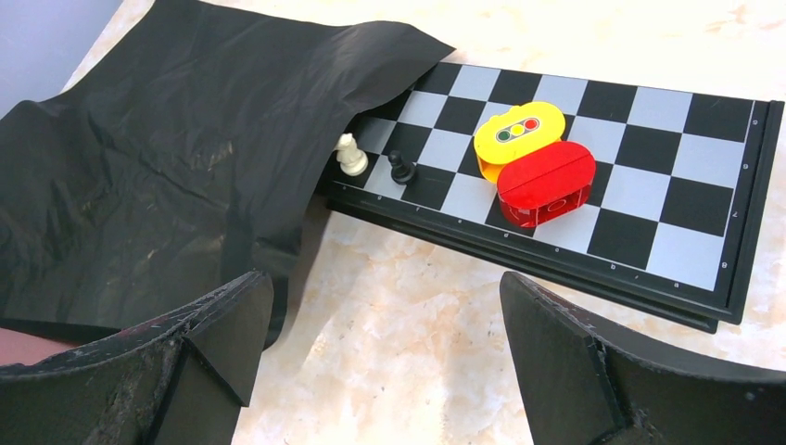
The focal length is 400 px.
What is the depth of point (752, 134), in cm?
26.4
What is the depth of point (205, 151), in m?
0.466
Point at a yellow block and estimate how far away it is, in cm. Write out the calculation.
Position in the image: (519, 132)
Edge pixels: (477, 160), (556, 107)
Size in the image = √((556 - 477)² + (160 - 107)²) = 95 px
Actual size ≈ 6.7 cm
Distance = focal length · actual size / size in the image = 400 · 6.7 / 95 = 28.2 cm
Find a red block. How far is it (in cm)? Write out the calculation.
Position in the image: (544, 183)
Edge pixels: (501, 204), (595, 162)
Size in the image = √((595 - 501)² + (204 - 162)²) = 103 px
Actual size ≈ 6.4 cm
Distance = focal length · actual size / size in the image = 400 · 6.4 / 103 = 24.9 cm
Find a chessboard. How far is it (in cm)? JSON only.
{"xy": [651, 247], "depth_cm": 25.6}
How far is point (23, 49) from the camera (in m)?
0.641
